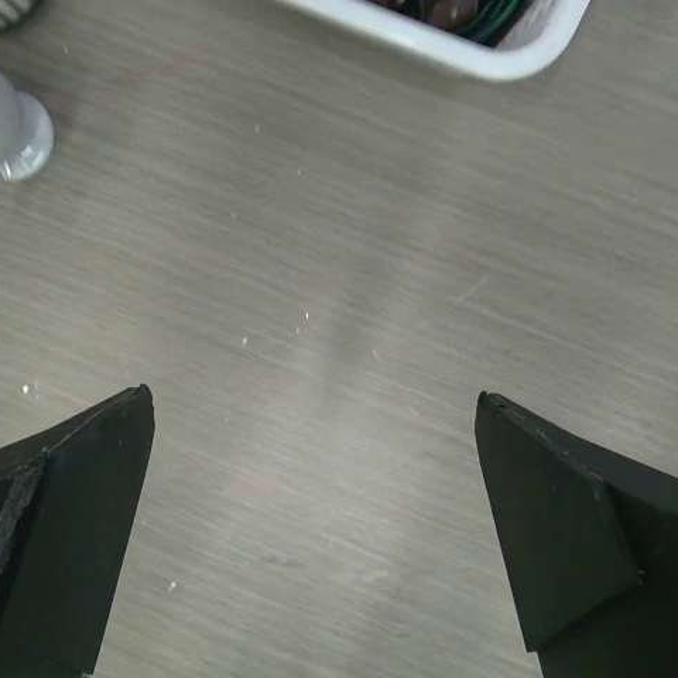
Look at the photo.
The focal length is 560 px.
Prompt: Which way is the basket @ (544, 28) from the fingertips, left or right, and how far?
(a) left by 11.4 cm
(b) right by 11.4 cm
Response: (b) right by 11.4 cm

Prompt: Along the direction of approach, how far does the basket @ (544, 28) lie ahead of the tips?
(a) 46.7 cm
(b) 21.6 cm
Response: (b) 21.6 cm

